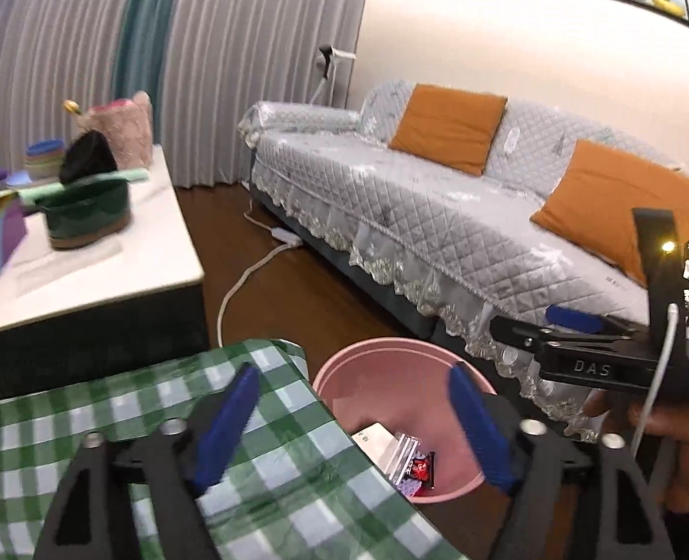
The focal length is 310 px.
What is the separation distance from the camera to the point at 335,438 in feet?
0.829

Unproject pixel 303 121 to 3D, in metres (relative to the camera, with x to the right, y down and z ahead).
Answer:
(-0.237, -0.891, 1.549)

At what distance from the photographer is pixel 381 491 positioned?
0.211 metres

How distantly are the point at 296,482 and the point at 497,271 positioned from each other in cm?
52.1

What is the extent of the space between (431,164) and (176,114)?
160.7 cm

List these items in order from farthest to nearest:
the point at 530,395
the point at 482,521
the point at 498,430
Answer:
the point at 530,395, the point at 482,521, the point at 498,430

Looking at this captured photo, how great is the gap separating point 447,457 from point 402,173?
751 mm

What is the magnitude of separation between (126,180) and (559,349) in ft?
1.666

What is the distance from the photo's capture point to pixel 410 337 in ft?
2.848

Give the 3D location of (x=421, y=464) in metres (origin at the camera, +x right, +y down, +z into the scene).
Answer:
(0.125, 0.303, 0.425)

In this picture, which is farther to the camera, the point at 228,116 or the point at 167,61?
the point at 228,116

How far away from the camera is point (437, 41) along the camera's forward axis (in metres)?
1.297

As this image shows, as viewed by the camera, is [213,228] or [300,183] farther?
[213,228]

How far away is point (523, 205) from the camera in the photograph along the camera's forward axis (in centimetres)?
81.6

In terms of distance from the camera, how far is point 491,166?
3.711 ft

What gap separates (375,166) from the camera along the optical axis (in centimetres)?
90.7

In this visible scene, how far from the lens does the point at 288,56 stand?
5.641 ft

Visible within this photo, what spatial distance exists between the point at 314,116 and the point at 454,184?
3.570ft

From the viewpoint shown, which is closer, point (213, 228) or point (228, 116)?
point (213, 228)

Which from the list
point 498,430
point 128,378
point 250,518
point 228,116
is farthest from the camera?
point 228,116

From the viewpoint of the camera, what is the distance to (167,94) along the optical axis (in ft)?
4.658

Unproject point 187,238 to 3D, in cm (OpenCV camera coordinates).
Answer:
(-19.0, -5.0, 33.3)

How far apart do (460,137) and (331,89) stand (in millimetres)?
1246
